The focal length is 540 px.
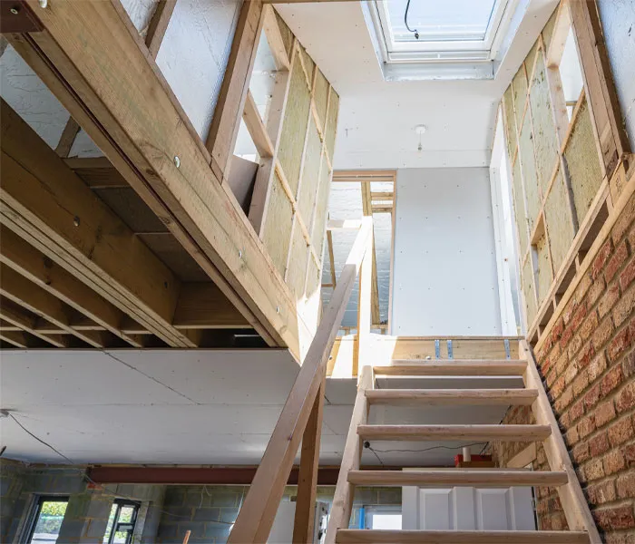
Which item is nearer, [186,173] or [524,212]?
[186,173]

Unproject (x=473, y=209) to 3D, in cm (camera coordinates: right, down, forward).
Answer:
(165, -66, 570)

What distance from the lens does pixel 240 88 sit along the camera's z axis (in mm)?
2420

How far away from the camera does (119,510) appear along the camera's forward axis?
8125mm

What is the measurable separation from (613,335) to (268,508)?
1379 millimetres

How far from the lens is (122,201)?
2324 millimetres

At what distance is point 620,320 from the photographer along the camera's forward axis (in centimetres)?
185

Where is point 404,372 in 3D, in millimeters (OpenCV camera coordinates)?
(533, 617, 3303)

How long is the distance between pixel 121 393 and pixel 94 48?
308 centimetres

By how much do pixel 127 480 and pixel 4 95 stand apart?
18.7 feet

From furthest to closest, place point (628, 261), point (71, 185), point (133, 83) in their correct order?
point (71, 185), point (628, 261), point (133, 83)

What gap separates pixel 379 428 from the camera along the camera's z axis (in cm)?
257

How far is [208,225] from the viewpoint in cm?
199

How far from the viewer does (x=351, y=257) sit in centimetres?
322

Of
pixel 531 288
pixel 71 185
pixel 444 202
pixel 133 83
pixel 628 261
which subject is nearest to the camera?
pixel 133 83

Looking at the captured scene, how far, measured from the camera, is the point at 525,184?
3748 mm

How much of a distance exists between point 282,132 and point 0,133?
5.68ft

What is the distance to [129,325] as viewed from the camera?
2.84 m

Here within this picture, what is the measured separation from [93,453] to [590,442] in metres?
5.65

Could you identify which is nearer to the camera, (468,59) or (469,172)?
(468,59)

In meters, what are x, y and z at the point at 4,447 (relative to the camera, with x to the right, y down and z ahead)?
(-3.44, 1.93, 5.91)

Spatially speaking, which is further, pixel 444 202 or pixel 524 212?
pixel 444 202

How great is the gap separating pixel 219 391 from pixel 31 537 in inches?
231
